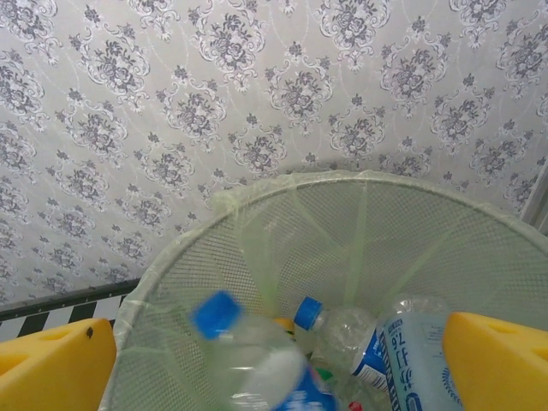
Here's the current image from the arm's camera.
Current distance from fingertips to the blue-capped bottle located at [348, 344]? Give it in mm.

roughly 245 mm

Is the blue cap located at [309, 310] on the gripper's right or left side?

right

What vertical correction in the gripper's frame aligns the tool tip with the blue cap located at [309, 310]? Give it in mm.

164 mm down

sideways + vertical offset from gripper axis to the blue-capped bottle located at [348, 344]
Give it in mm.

68 mm right, then 177 mm down

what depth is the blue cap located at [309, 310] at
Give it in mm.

roughly 333 mm

